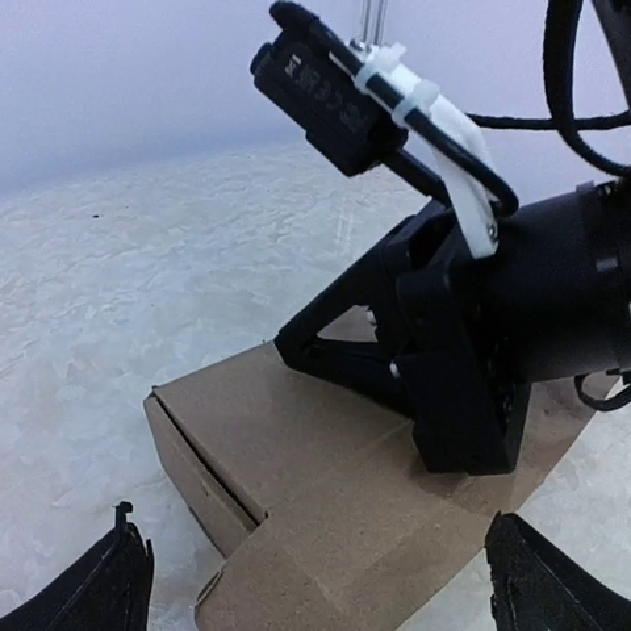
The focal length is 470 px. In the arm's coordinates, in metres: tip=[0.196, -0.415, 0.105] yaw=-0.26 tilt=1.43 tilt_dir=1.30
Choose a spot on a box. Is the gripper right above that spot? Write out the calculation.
Box: at (303, 479)
Where the gripper would land: (305, 589)
Gap right in the picture ~ -0.001 m
Gap up in the picture ~ 0.039 m
Picture right, in the arm's axes = (cos(yaw), sin(yaw)) = (cos(-0.26), sin(-0.26)) = (0.966, -0.257)
Picture up, in the arm's axes = (-sin(yaw), cos(yaw)) = (0.257, 0.966)
Move = gap right * picture right + gap up * picture up = -0.001 * (0.966, -0.257) + 0.039 * (0.257, 0.966) = (0.009, 0.038) m
Goal = tip + move = (0.196, -0.415) + (0.009, 0.038) = (0.205, -0.377) m
Distance to move = sqrt(0.009**2 + 0.038**2) = 0.039 m
Lined up (within 0.02 m)? 0.039 >= 0.02, so no
